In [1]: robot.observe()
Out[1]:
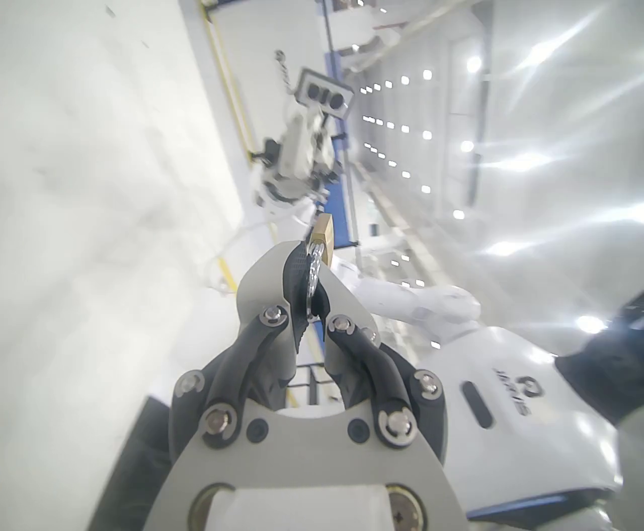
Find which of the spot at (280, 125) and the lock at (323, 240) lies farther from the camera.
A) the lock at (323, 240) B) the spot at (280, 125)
B
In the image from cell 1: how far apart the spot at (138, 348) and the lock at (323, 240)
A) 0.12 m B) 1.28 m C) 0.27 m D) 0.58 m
C
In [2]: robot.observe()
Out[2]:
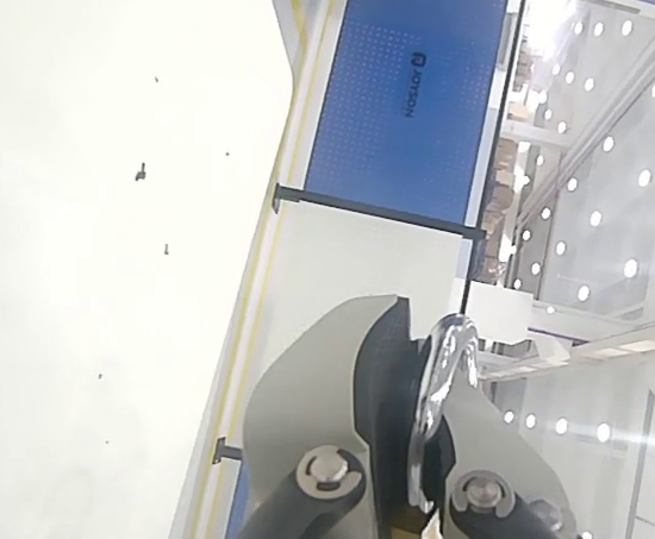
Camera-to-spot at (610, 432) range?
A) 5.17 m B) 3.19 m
A
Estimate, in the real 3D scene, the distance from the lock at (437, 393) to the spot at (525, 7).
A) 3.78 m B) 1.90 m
A
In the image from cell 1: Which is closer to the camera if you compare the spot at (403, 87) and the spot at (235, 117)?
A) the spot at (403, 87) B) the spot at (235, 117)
B
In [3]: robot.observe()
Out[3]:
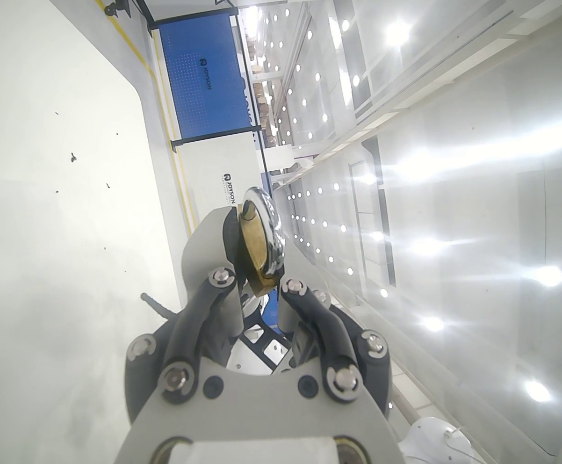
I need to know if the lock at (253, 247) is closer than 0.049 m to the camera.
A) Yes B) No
B
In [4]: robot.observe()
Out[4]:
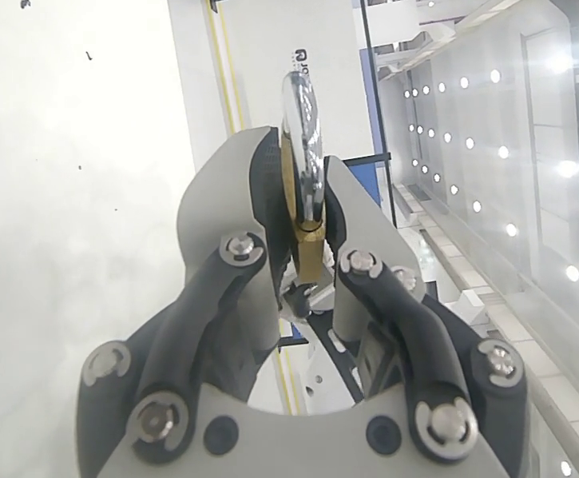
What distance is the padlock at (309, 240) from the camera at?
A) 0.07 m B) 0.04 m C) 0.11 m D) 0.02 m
C
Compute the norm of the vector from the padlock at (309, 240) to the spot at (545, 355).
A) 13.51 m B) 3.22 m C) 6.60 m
C
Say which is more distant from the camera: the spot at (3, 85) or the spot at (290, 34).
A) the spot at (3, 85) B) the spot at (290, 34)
B
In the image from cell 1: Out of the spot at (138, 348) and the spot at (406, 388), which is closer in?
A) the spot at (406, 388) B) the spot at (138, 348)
A
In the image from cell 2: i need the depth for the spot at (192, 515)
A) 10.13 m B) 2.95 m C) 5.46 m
B
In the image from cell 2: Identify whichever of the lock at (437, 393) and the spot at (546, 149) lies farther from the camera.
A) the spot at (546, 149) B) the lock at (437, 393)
A
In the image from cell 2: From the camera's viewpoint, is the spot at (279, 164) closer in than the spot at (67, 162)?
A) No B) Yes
A
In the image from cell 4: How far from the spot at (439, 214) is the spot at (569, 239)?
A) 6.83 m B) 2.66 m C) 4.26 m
B
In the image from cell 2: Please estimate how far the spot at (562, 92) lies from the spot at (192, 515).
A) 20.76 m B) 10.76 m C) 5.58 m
C
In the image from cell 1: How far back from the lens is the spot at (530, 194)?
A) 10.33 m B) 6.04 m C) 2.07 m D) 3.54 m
D
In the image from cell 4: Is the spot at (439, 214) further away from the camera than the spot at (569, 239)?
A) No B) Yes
B
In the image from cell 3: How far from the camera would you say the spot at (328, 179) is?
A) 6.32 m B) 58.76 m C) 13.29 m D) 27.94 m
A
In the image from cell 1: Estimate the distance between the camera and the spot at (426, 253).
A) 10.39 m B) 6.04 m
B
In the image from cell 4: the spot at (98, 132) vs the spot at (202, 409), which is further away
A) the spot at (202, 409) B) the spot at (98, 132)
B
